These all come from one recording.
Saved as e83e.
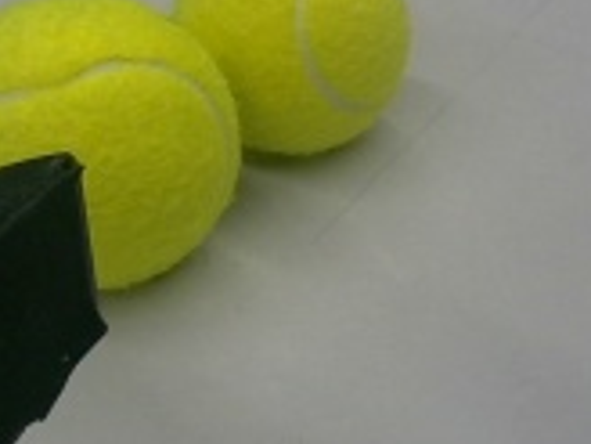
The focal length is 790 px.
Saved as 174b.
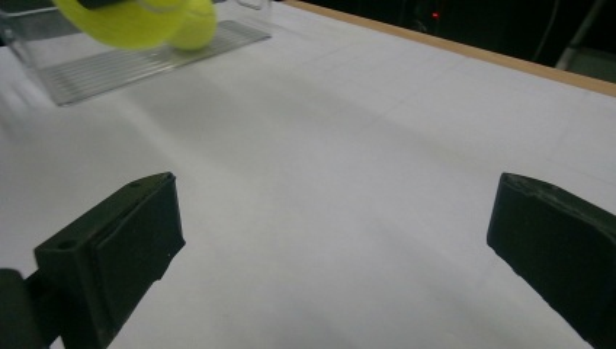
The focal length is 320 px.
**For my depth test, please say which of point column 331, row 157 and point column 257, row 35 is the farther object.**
point column 257, row 35

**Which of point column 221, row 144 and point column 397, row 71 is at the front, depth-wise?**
point column 221, row 144

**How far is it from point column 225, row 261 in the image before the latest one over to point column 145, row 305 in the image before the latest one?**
0.9 inches

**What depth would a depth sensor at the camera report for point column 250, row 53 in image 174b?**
14.1 inches

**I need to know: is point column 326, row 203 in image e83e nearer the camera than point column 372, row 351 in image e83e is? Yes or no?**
no

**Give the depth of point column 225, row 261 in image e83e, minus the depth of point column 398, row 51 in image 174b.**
-6.7 inches

